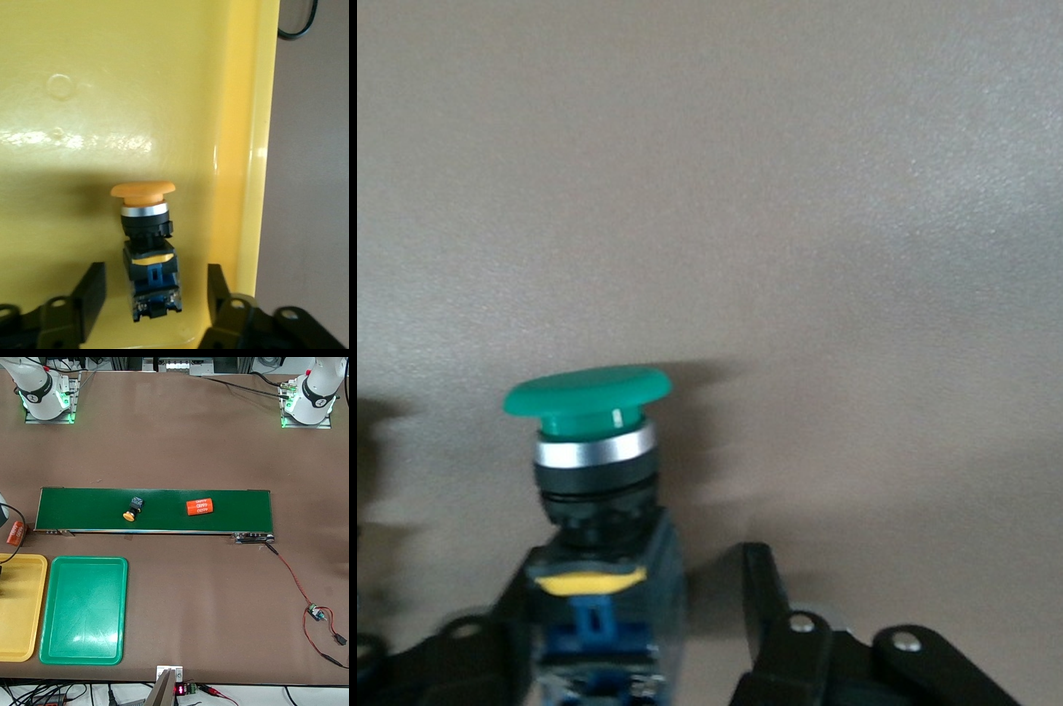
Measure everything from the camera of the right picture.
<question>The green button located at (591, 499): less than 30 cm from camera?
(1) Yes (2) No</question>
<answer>(1)</answer>
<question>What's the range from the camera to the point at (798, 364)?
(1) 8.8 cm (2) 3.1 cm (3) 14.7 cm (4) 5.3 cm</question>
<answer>(3)</answer>
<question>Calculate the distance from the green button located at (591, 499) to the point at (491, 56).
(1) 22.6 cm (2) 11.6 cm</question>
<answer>(2)</answer>
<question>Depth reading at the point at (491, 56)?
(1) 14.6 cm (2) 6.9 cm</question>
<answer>(1)</answer>
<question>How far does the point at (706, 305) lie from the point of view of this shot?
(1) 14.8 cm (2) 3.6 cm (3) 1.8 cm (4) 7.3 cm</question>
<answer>(1)</answer>
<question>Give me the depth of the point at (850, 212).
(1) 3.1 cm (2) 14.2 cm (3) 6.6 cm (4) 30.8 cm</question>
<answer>(2)</answer>
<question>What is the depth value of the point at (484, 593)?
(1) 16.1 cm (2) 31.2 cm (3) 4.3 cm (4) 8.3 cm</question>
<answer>(1)</answer>
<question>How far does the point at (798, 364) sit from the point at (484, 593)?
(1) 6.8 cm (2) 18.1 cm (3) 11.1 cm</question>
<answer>(3)</answer>
